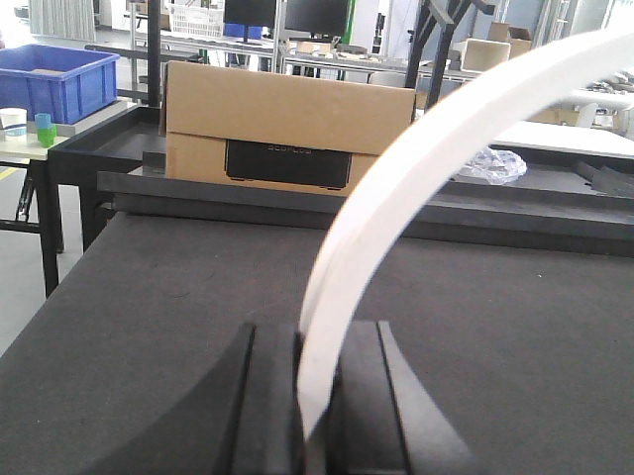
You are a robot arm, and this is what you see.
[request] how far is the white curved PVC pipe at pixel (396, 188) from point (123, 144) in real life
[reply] 1.41 meters
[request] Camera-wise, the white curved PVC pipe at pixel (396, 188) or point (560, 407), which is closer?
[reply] the white curved PVC pipe at pixel (396, 188)
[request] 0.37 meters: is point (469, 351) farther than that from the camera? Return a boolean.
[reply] true
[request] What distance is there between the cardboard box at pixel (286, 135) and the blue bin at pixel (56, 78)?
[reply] 0.77 meters
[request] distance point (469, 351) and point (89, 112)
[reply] 1.27 meters
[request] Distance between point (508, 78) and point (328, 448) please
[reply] 0.07 meters
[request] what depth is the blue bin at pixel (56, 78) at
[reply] 1.29 meters
